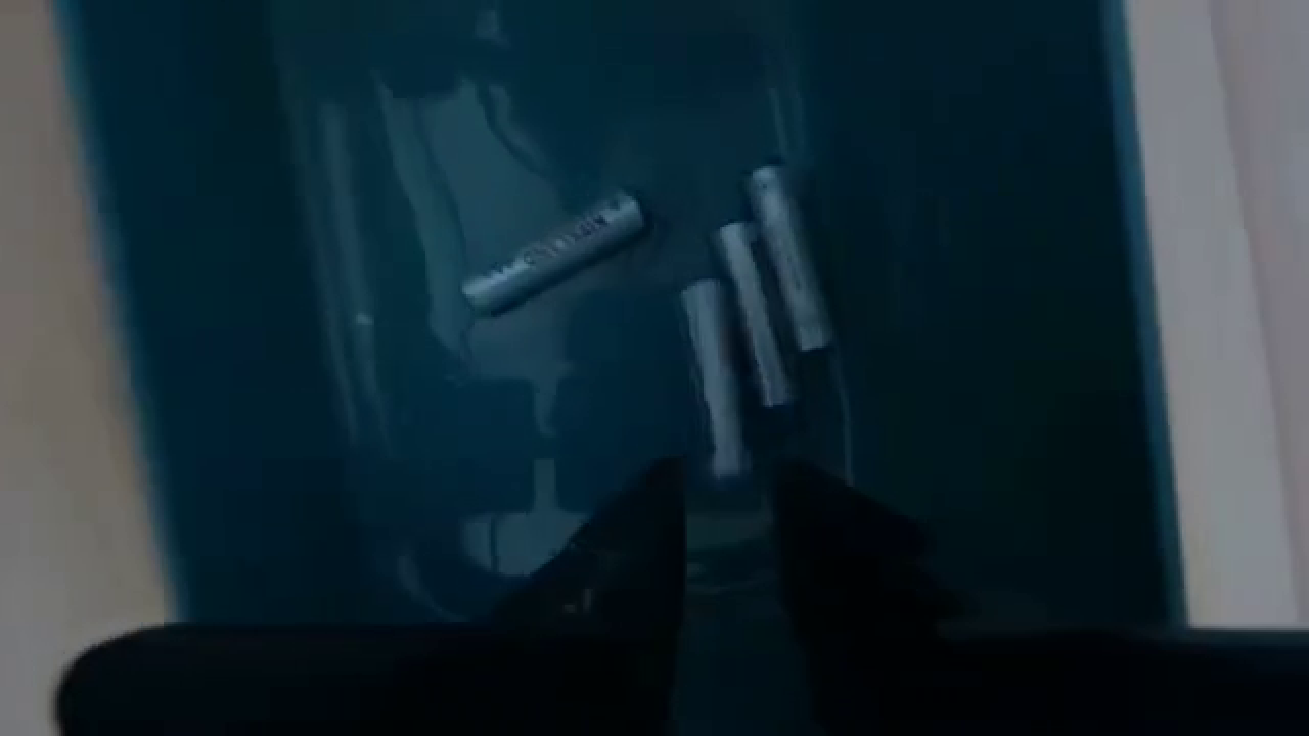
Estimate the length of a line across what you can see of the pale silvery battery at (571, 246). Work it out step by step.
True size ≈ 4.2 cm
Edge pixels: (474, 304), (638, 208)
Size in pixels = sqrt((638 - 474)^2 + (304 - 208)^2) = 190 px
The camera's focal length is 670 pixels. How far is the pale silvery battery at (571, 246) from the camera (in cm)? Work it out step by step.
Distance from the camera = focal length * true size / size in pixels = 670 * 4.2 / 190 = 14.8 cm
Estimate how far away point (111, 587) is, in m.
0.156
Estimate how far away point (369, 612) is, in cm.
14.9
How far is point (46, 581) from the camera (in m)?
0.155
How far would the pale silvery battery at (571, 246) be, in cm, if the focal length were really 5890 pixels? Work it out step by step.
Distance from the camera = focal length * true size / size in pixels = 5890 * 4.2 / 190 = 130.2 cm
